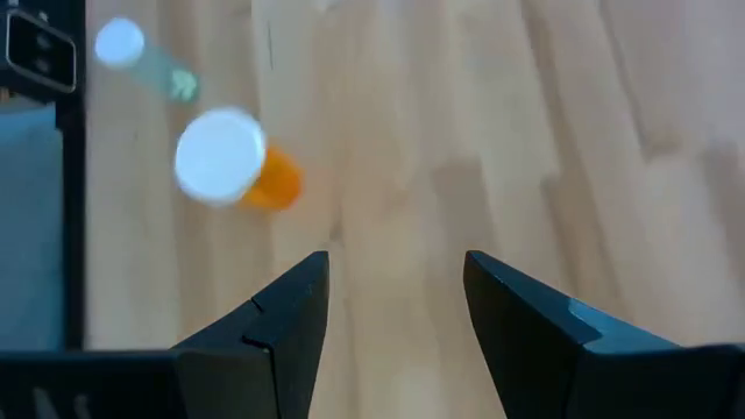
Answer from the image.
<question>Where does the orange bottle at (x=234, y=164) sit laterally compared with the fingertips, in cm?</question>
<answer>7.7 cm to the left.</answer>
<question>how much further does the gripper need to advance to be level with the orange bottle at (x=234, y=164)
[cm]</question>
<answer>Approximately 8.1 cm.</answer>
<question>How much should the hand move up or down, in its own frame, to line up with the orange bottle at (x=234, y=164), in cm?</question>
<answer>1.3 cm up.</answer>
